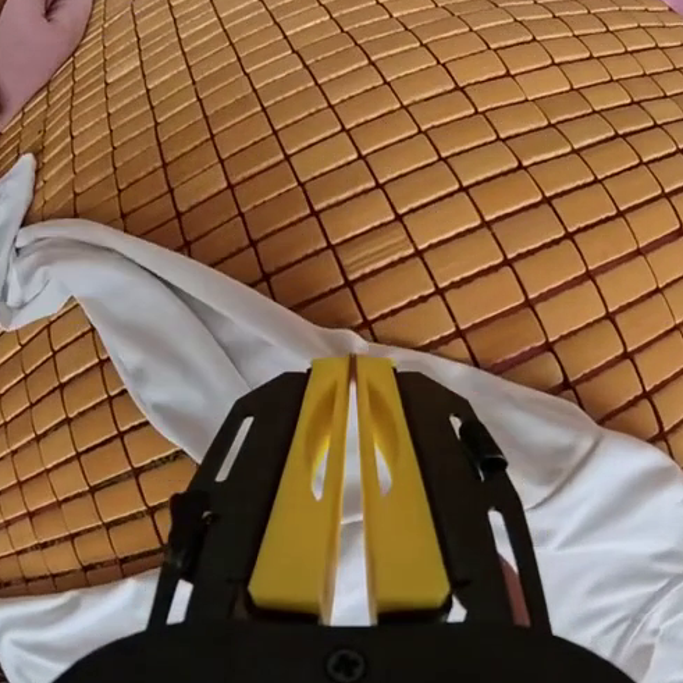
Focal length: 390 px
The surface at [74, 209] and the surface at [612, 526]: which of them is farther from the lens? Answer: the surface at [74, 209]
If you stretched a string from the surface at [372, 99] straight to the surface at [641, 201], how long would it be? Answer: 18.9 centimetres
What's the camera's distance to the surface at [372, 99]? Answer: 23.4 centimetres
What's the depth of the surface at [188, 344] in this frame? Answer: 21.5 centimetres
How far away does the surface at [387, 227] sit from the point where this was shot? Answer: 21.5 centimetres
